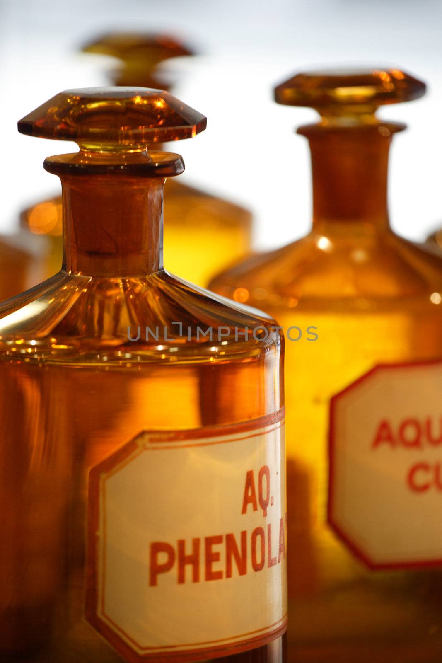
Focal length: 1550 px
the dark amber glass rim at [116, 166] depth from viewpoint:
389 mm.
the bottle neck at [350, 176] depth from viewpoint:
493 mm.
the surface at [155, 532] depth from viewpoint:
387 mm.
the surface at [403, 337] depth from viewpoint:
481 mm.
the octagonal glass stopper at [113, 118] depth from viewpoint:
381 mm.
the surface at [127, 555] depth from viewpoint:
388 mm.
